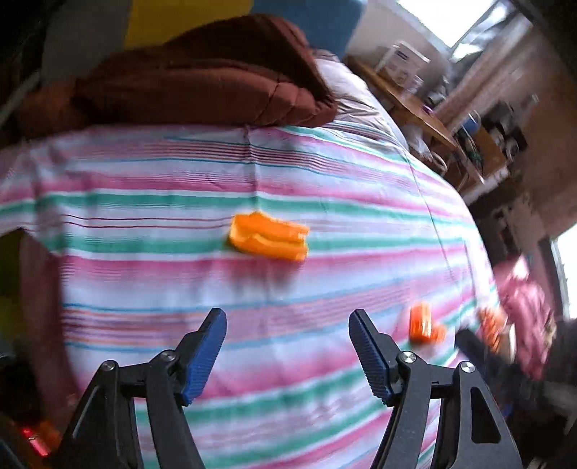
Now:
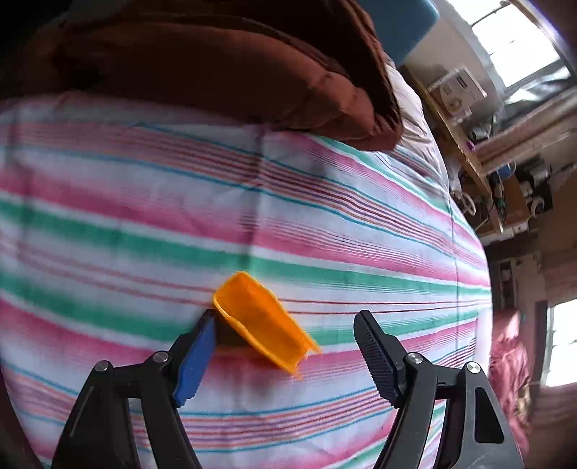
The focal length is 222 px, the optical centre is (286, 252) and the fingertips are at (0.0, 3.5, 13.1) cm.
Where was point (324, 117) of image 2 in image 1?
[282, 112]
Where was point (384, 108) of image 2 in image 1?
[321, 95]
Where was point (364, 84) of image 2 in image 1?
[304, 84]
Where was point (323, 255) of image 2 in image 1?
[304, 194]
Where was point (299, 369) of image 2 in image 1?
[306, 265]
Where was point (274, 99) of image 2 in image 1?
[249, 108]
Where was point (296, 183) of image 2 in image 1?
[275, 156]
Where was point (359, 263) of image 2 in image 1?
[332, 198]
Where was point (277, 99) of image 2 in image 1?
[250, 108]
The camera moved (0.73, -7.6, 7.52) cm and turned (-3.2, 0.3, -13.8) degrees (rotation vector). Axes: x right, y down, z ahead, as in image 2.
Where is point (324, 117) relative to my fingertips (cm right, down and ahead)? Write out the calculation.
Same point in image 1: (282, 112)
Lens distortion: too large to triangulate
Depth ≈ 14.6 cm
Right of the camera ≈ 2.9 cm
Down from the camera ≈ -10.4 cm
Offset = (right, down, depth) - fingertips = (2.9, -10.4, 14.6) - (0.0, 3.5, 13.1) = (2.9, -13.9, 1.5) cm
Between the fingers? no
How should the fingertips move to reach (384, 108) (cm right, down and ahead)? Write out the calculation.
Same point in image 1: (321, 95)
Lens distortion: too large to triangulate
Depth ≈ 15.7 cm
Right of the camera ≈ 9.0 cm
Down from the camera ≈ -13.2 cm
Offset = (right, down, depth) - fingertips = (9.0, -13.2, 15.7) - (0.0, 3.5, 13.1) = (9.0, -16.7, 2.6) cm
Between the fingers? no
